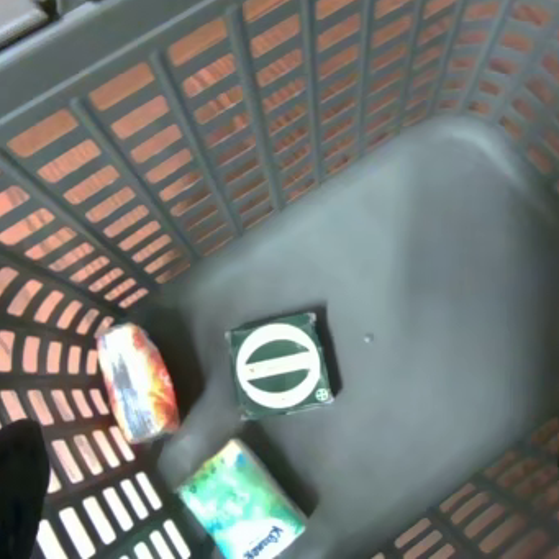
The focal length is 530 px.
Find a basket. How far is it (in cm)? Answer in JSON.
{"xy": [545, 123], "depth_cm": 38.2}
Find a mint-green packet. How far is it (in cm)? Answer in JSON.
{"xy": [249, 517], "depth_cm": 33.3}
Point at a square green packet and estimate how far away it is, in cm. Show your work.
Location: (279, 364)
Edges: (268, 321), (288, 411)
Size in pixels = sqrt((288 - 268)^2 + (411 - 321)^2) = 92 px
Physical size: about 6.2 cm
Distance from the camera = focal length * physical size / size in pixels = 530 * 6.2 / 92 = 35.7 cm
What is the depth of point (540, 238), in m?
0.41
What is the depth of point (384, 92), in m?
0.35
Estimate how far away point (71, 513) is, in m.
0.26
